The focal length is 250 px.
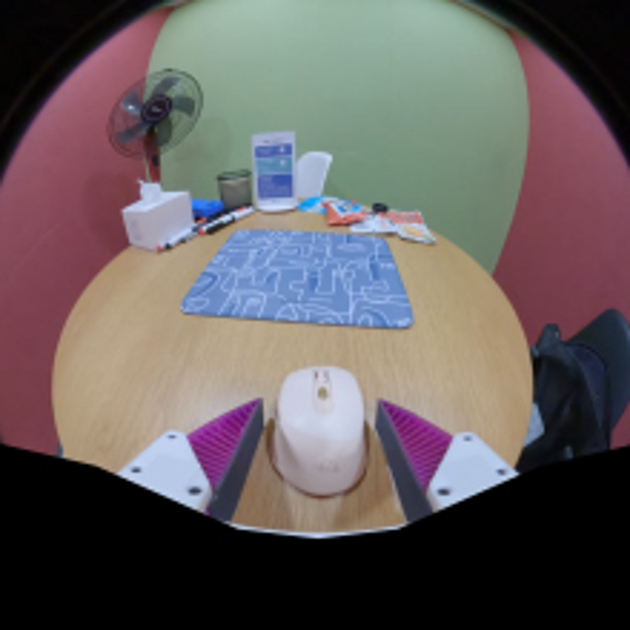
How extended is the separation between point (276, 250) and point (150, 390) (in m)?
0.294

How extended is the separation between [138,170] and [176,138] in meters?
0.633

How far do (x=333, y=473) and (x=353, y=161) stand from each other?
1351 millimetres

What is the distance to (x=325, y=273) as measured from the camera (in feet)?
1.182

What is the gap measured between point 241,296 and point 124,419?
0.213 meters

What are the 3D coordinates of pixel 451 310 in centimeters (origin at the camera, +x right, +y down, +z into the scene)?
(18.9, -0.6, 31.2)

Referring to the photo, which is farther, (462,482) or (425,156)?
(425,156)

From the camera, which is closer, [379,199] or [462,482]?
[462,482]

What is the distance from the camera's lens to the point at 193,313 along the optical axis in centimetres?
29.3

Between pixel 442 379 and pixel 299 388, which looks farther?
pixel 442 379

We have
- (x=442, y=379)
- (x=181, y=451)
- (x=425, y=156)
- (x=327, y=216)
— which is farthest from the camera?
(x=425, y=156)

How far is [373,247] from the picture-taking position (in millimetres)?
430

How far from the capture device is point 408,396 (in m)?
0.217

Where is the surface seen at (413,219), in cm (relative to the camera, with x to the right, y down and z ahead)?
(23.8, -23.1, 54.1)

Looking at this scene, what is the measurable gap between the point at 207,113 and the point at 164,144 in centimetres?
41.9

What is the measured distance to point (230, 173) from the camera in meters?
0.534

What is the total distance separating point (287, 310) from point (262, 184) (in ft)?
1.282

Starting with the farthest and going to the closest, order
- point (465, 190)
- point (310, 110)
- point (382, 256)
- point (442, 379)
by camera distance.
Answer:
point (465, 190) > point (310, 110) > point (382, 256) > point (442, 379)

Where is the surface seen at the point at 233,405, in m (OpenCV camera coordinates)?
(-0.073, 0.081, 0.206)

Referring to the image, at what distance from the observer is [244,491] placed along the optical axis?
149 millimetres

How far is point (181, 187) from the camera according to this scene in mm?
1236

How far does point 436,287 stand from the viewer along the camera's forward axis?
0.353 metres

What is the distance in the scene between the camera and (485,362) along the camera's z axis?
24.4cm
